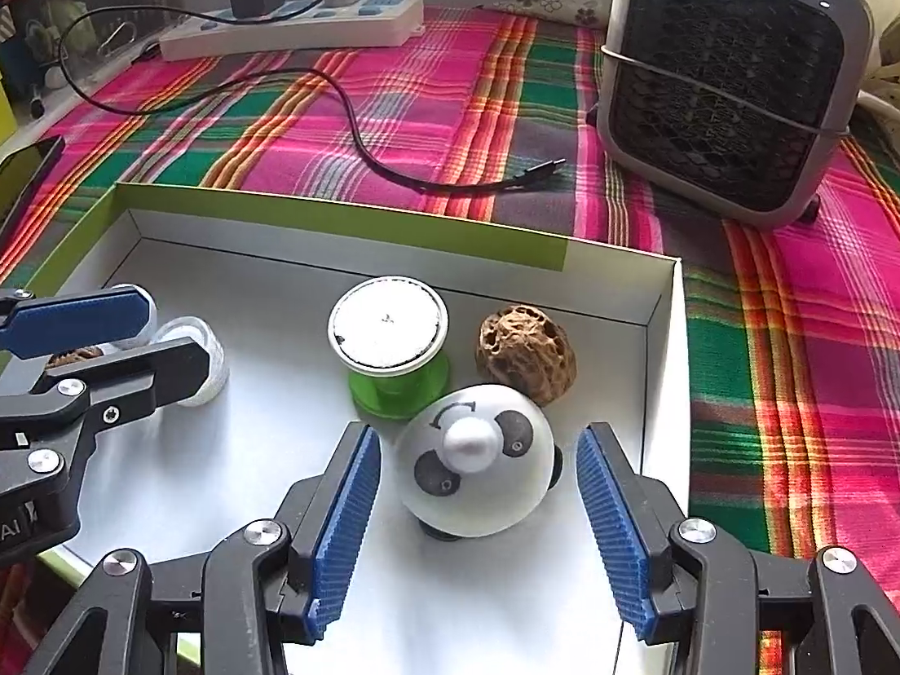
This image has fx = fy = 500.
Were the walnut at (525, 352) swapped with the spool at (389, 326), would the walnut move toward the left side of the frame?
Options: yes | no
yes
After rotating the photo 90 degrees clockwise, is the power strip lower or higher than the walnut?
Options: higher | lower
higher
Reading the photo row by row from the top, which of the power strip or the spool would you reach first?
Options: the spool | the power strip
the power strip
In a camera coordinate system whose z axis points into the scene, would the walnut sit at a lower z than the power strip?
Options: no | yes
yes
